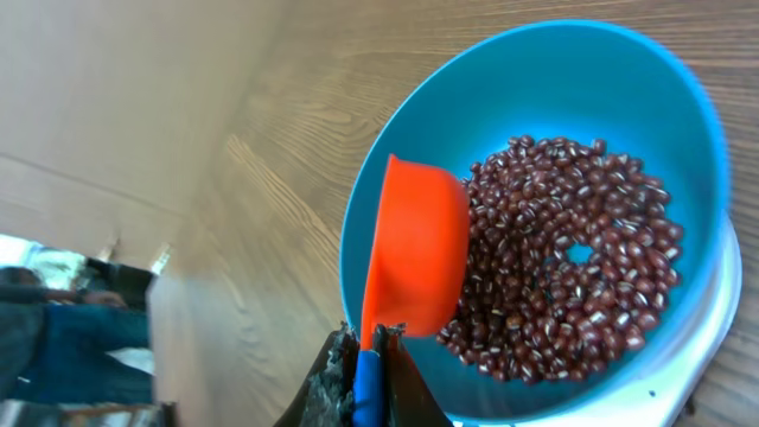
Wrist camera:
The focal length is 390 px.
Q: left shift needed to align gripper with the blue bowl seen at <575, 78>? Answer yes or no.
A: no
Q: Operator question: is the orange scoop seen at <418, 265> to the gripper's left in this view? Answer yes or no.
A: no
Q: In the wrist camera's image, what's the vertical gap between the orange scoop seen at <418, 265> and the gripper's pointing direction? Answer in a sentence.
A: Moving 0.8 centimetres up aligns it.
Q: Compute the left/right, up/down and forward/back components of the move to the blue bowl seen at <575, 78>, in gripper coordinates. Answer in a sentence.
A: It's 9.1 centimetres right, 5.4 centimetres up and 11.5 centimetres forward in the gripper's frame.
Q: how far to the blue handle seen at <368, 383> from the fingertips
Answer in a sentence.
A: The gap is 2.7 centimetres.
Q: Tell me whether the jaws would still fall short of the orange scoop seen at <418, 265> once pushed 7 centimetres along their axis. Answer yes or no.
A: no
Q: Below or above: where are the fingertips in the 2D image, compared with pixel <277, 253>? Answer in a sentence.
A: The fingertips appear below pixel <277, 253> in the 2D image.
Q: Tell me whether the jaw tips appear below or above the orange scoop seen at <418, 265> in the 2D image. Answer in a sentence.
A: In the 2D image, the jaw tips are below the orange scoop seen at <418, 265>.
